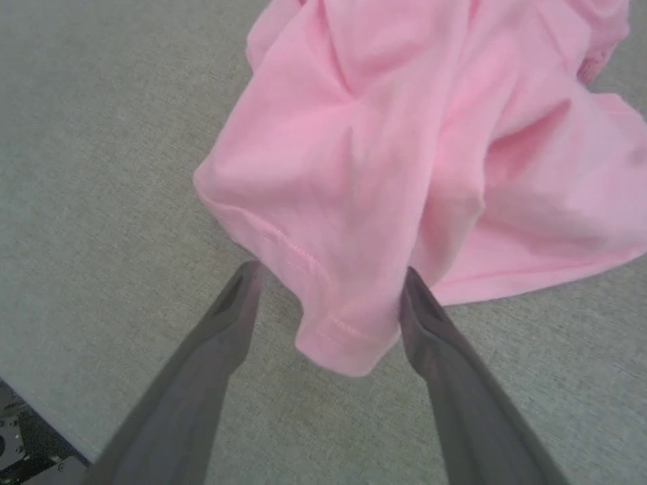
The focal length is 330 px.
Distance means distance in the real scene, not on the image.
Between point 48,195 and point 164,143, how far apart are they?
0.07 metres

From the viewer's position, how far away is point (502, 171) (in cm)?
13.0

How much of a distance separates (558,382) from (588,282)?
4.4cm

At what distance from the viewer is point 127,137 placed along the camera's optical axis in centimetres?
18.8

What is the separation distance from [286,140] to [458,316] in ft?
0.33

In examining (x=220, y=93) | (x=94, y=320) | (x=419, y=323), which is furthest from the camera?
(x=220, y=93)

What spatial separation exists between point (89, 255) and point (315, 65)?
0.476ft

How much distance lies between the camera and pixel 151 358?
146 millimetres

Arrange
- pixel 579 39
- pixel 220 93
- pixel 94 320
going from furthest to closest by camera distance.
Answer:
pixel 220 93, pixel 94 320, pixel 579 39

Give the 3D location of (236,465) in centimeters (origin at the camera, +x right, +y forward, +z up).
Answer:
(-3.7, 13.8, -9.4)

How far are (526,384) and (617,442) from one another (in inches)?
1.46

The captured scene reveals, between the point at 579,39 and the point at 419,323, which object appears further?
the point at 579,39

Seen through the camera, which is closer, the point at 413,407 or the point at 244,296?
the point at 244,296

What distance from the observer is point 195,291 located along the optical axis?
0.16m

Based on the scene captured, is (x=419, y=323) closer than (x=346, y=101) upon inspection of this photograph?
Yes

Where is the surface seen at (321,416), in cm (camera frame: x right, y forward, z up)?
(-0.1, 13.7, -7.2)

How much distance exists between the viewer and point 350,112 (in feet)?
0.43

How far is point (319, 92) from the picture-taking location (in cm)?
13.2

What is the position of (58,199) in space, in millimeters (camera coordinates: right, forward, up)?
(-150, 181, 24)

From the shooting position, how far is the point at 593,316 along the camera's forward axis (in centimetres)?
13.6

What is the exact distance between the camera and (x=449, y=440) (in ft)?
0.22

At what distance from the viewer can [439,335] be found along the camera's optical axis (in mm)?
81

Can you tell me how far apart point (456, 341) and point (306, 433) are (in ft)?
0.29
